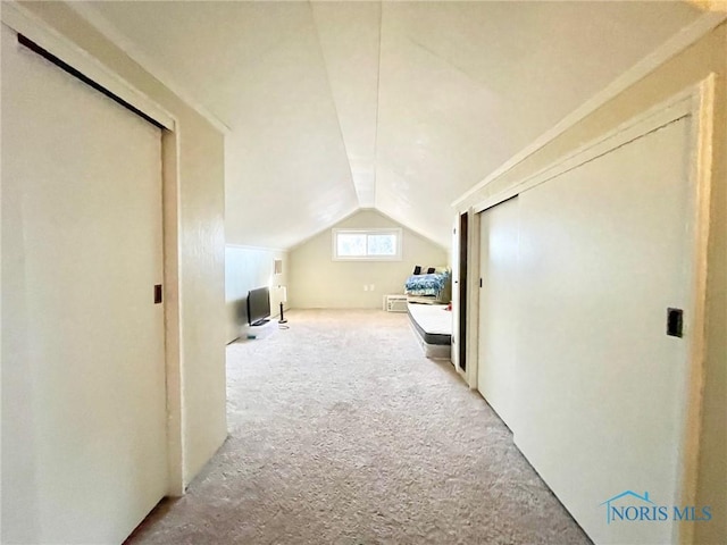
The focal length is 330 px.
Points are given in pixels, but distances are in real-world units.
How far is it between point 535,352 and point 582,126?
1091 mm

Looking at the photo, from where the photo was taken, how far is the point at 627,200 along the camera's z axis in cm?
112

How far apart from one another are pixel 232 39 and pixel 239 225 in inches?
110

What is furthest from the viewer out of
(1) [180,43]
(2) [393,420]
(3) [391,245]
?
(3) [391,245]

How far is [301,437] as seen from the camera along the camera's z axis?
212 centimetres

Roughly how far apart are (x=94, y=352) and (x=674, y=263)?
1846mm

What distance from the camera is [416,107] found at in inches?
77.4

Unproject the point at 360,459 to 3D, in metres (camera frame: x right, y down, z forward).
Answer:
(-0.02, 1.05, 1.88)

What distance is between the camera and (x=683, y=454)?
2.98 feet

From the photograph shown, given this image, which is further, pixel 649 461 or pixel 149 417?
pixel 149 417

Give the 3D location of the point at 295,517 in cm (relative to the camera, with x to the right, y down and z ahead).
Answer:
(-29, 107, 146)

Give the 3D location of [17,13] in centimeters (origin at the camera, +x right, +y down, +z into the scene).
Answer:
(-88, -66, 85)

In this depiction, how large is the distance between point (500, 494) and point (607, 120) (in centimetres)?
168

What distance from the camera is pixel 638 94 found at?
1052 mm

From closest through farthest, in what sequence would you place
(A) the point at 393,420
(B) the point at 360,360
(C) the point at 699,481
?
(C) the point at 699,481 < (A) the point at 393,420 < (B) the point at 360,360

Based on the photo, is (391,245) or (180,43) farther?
(391,245)

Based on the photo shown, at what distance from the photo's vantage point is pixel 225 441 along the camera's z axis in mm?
2061

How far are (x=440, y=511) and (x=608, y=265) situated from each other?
1.25 metres

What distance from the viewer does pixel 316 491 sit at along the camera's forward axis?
162 cm

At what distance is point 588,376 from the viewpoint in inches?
52.0

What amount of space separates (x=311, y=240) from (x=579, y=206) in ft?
22.4

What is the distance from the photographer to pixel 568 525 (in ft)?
4.64

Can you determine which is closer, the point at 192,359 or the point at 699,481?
the point at 699,481
